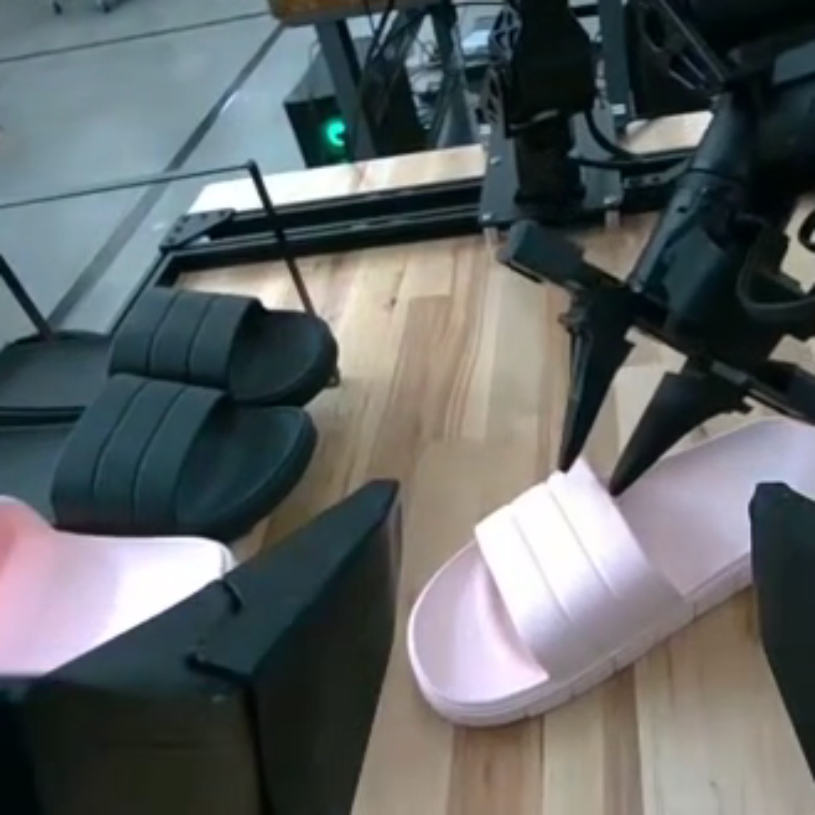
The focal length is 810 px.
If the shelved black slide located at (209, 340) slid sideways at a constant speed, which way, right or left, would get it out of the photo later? right
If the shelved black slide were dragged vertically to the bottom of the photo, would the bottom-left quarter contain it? yes
